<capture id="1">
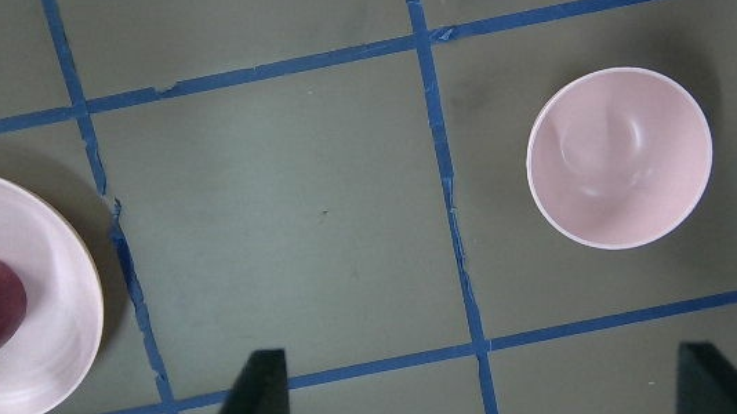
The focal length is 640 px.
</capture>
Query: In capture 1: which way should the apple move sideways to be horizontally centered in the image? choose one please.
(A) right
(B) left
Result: (A) right
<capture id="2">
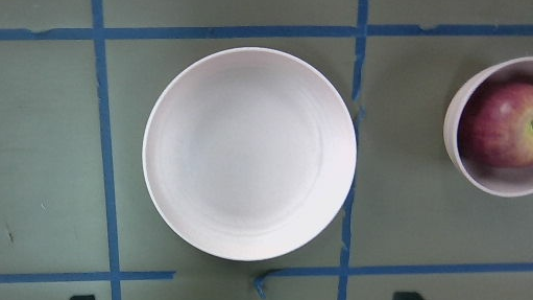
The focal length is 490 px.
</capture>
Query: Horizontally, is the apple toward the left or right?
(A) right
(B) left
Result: (A) right
